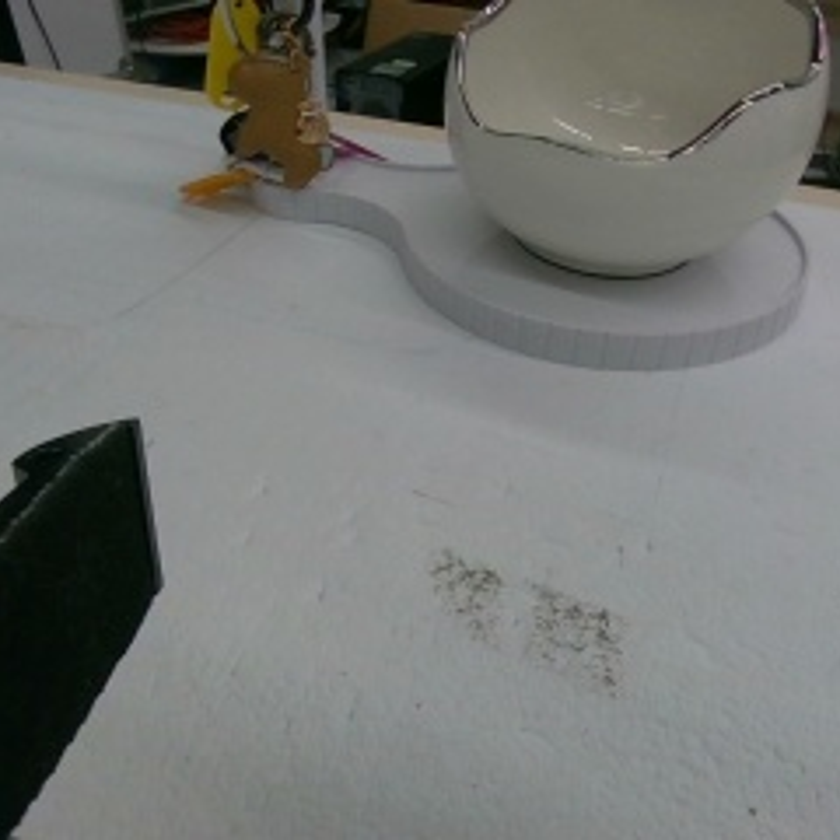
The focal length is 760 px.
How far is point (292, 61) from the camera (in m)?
0.317
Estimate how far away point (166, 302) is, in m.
0.297
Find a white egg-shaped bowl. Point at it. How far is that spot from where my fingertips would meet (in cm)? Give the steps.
Where the fingertips would meet: at (486, 477), depth ≈ 11.2 cm
White egg-shaped bowl: at (635, 106), depth ≈ 32.1 cm
Ahead = object depth − fingertip depth = 32.1 − 11.2 = 20.9 cm
Right of the fingertips ≈ 8.0 cm
Down from the fingertips ≈ -14.2 cm
Total distance = √(ahead² + right² + down²) = √(20.9² + 8.0² + (-14.2)²) = 26.5 cm
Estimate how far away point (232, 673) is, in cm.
17.4
